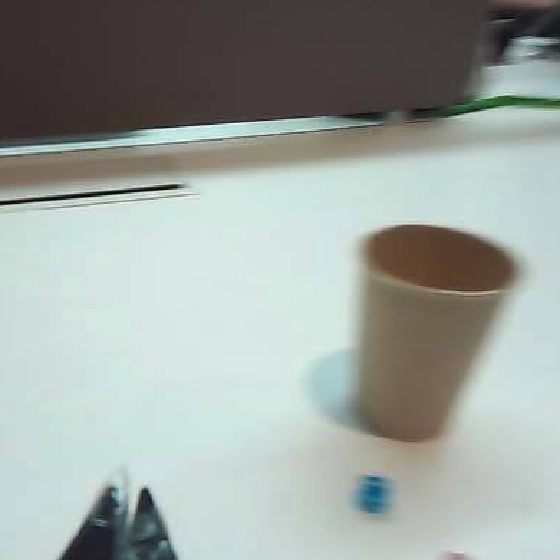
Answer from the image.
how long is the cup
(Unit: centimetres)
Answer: Measured along its longest side, the cup is about 10.8 cm.
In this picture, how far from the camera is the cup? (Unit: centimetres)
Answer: In this image, the depth of the cup is roughly 29.2 cm.
